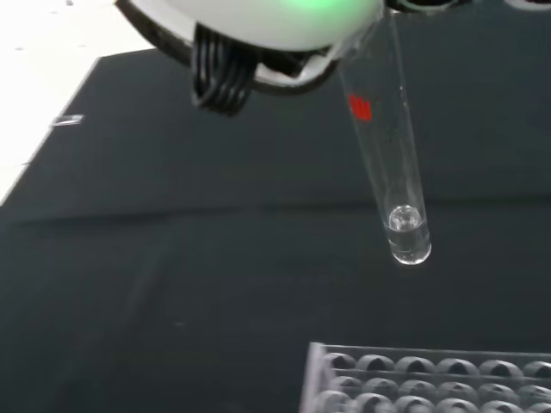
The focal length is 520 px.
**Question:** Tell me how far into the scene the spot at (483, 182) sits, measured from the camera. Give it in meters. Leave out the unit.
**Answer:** 0.492

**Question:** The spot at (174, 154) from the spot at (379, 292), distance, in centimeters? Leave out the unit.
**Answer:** 31.7

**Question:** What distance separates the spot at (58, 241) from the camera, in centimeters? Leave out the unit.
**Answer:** 58.3

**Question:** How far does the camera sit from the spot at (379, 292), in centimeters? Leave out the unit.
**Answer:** 44.3

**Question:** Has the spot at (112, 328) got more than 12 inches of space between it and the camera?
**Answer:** yep

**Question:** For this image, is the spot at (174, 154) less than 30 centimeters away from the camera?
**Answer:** nope

